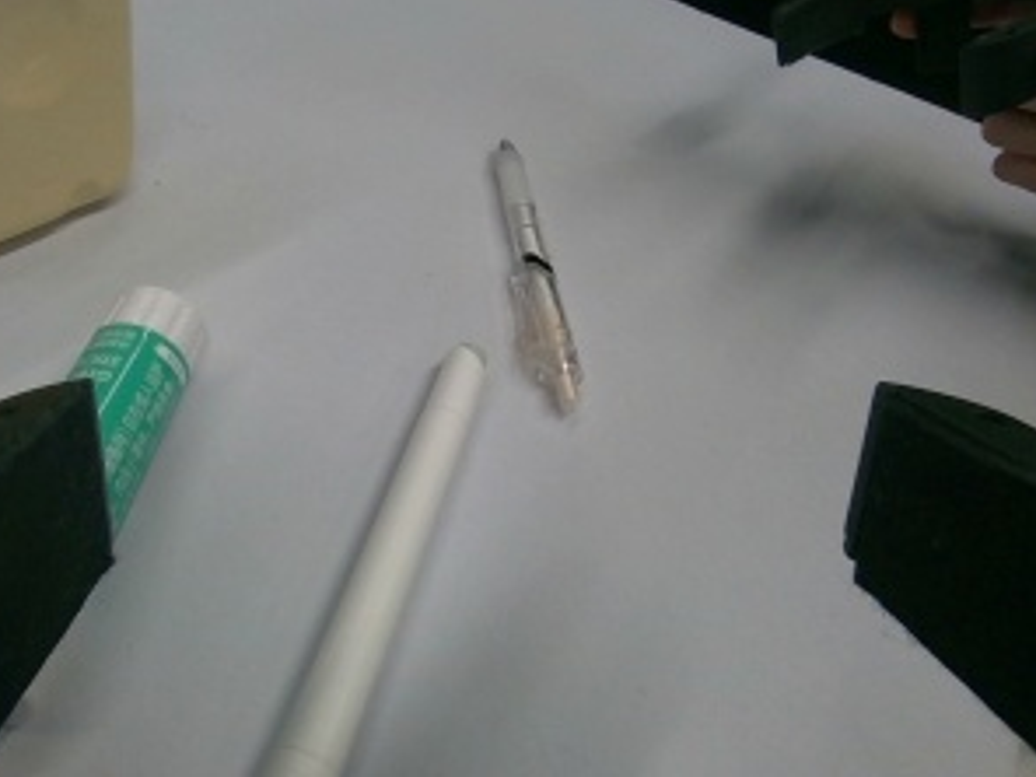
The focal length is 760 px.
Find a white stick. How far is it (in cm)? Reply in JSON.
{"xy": [320, 729], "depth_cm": 14.2}
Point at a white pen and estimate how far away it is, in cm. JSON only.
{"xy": [547, 341], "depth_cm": 23.6}
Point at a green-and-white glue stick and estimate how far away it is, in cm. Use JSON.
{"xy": [138, 362], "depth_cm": 17.4}
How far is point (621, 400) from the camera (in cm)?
23.5
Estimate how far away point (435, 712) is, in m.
0.157
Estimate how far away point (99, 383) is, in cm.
16.8
